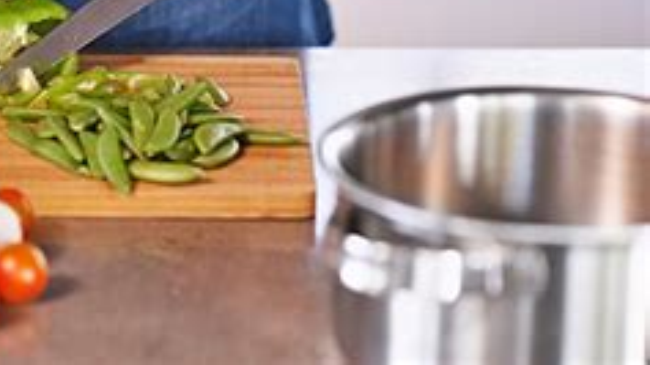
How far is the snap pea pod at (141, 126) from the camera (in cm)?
167.6
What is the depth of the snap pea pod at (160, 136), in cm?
165.4
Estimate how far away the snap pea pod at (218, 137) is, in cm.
167.0
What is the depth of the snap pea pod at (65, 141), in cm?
167.5
